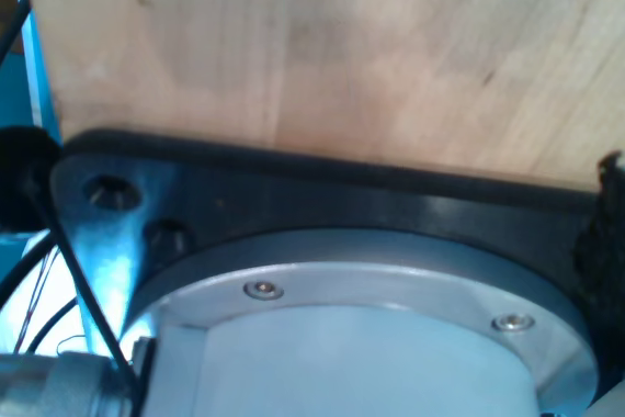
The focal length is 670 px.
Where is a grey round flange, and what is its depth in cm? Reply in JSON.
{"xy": [463, 285], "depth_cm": 13.5}
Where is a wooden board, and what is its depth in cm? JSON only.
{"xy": [439, 30], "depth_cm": 11.0}
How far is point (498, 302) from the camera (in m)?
0.14
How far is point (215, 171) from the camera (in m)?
0.13
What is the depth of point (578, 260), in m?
0.13
